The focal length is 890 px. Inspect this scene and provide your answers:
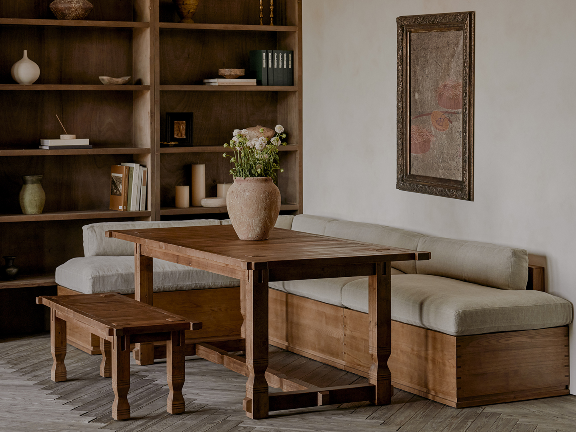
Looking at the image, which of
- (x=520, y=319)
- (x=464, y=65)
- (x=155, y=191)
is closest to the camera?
(x=520, y=319)

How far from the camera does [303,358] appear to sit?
4.87 m

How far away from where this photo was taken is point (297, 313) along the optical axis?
16.3 ft

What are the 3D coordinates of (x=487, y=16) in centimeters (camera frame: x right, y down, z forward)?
(102, -102, 454)

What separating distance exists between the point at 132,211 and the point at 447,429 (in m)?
2.90

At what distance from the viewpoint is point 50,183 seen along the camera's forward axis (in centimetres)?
587

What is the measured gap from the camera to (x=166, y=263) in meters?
5.18

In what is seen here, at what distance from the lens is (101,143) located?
236 inches

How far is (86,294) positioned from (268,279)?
130cm

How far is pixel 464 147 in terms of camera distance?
4733 mm

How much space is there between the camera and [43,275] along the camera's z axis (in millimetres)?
5705

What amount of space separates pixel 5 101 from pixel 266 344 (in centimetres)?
294

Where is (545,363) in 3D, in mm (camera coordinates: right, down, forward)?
(1175, 671, 4058)

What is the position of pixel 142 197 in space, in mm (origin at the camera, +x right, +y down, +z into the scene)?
(-950, -122, 5791)

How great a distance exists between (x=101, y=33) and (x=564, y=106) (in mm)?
3198

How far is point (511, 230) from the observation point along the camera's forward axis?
446 centimetres

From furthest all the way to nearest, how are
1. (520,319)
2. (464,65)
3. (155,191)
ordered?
(155,191) → (464,65) → (520,319)

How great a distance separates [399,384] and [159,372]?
4.02ft

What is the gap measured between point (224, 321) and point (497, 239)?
169 cm

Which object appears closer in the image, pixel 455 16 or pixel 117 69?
pixel 455 16

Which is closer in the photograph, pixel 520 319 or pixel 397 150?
pixel 520 319

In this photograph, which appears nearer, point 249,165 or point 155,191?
point 249,165

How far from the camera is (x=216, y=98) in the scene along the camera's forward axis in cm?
629
